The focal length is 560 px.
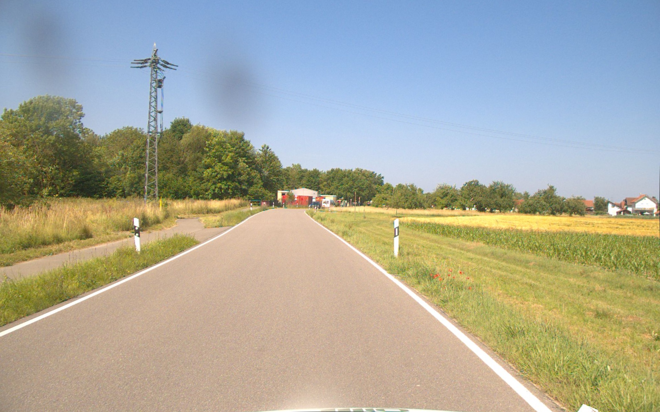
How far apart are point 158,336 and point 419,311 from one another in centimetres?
362

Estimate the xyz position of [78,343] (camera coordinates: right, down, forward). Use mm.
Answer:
(-2847, 1490, 6162)

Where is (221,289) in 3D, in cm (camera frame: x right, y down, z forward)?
(-203, 148, 992)

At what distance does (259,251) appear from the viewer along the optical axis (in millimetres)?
17522

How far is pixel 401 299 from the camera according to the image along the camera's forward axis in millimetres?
8981

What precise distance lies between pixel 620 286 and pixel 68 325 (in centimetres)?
1518

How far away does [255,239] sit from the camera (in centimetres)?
2364

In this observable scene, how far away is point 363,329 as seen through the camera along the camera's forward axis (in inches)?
268

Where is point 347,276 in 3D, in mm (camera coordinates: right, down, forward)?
(255, 1506, 11857)

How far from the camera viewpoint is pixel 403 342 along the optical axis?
6139 mm

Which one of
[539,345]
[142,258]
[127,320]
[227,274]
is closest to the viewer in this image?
[539,345]

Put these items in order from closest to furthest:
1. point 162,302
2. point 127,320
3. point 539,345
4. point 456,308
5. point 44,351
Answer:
point 539,345, point 44,351, point 127,320, point 456,308, point 162,302

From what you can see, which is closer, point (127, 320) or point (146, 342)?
point (146, 342)

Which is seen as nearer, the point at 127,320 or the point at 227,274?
the point at 127,320

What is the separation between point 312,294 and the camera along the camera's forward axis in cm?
946

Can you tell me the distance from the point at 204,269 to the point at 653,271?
1586 centimetres

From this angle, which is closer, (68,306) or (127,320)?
(127,320)

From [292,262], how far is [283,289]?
443cm

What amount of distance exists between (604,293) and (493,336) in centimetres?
1005

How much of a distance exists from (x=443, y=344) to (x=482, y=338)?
1.77 feet

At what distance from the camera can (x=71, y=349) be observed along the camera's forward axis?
19.4ft

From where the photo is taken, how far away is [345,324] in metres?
7.12

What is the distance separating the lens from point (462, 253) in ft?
88.7
